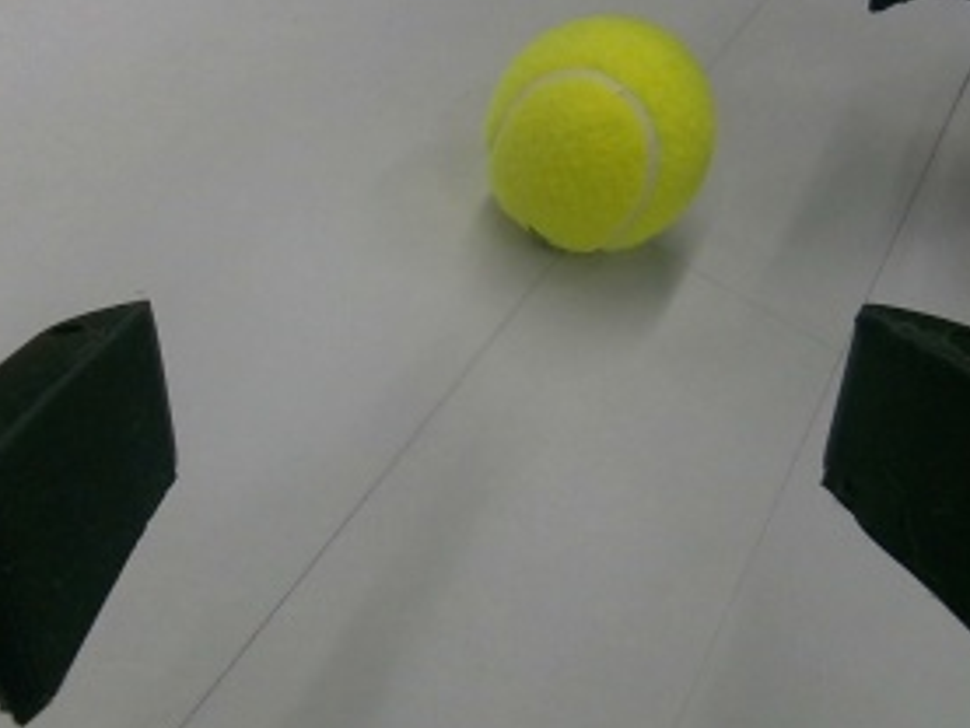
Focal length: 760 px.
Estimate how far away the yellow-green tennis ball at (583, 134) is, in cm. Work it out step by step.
Real size ~ 6.3 cm
Edge pixels: (485, 134), (712, 134)
Apparent size = 712 - 485 = 227 px
Distance from the camera = focal length * real size / apparent size = 760 * 6.3 / 227 = 21.1 cm
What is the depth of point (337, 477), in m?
0.20
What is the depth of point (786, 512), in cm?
21.0
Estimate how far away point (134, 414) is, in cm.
8.8
